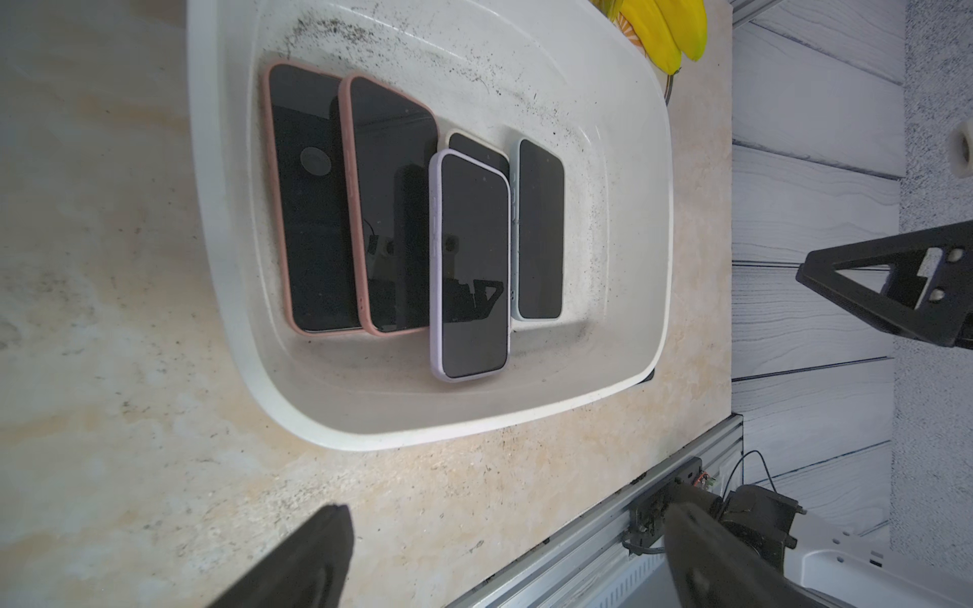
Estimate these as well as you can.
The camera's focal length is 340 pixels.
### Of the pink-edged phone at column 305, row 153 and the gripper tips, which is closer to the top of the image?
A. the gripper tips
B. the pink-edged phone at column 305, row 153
B.

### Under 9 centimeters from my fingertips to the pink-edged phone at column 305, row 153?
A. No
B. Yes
A.

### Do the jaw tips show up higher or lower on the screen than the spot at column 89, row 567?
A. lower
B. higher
B.

